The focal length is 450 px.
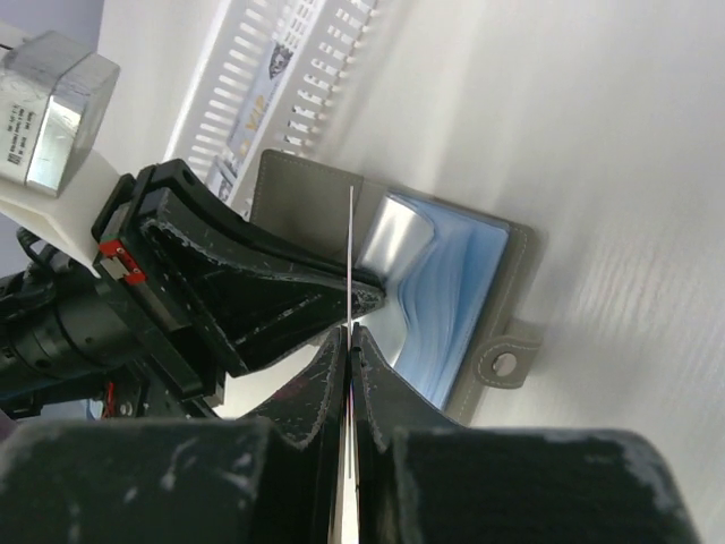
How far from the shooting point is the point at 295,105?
0.27 metres

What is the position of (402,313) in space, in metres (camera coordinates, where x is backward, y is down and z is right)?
(-0.235, 0.020, 0.021)

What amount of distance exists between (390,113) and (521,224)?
10.3cm

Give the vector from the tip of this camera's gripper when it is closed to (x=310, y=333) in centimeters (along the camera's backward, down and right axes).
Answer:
(-8.3, 1.0, -2.3)

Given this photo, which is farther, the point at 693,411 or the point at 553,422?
the point at 553,422

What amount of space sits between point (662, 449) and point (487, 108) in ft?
0.52

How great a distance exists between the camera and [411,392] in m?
0.09

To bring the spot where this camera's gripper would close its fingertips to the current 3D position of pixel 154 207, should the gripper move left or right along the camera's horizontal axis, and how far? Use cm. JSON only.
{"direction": "left", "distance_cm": 7.5}

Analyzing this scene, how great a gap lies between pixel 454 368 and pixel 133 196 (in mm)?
161

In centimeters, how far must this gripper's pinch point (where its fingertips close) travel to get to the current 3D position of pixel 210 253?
7.5

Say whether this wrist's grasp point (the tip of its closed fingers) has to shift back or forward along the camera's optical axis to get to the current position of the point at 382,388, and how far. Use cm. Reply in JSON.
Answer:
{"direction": "back", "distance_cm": 5.7}

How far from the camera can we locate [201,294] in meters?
0.20

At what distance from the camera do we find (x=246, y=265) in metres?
0.20

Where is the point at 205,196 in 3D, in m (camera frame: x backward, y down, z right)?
(-0.203, -0.036, -0.072)

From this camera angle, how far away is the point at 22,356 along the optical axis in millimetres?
194

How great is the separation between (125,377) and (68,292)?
0.972ft

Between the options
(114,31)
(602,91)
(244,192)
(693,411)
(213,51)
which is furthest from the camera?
(114,31)

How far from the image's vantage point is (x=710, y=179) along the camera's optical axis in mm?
151

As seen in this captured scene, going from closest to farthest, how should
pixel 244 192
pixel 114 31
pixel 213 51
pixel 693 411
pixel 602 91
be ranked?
pixel 693 411, pixel 602 91, pixel 244 192, pixel 213 51, pixel 114 31

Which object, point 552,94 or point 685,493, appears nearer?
point 685,493

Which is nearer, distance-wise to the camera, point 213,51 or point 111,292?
point 111,292

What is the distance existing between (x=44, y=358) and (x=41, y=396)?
23.7cm

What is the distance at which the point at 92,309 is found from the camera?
0.19m

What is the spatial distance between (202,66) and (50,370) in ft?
0.74

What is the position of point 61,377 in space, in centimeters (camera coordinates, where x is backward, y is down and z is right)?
(-20.8, 4.8, -14.2)

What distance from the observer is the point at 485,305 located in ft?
0.66

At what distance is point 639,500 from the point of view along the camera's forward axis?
0.03 metres
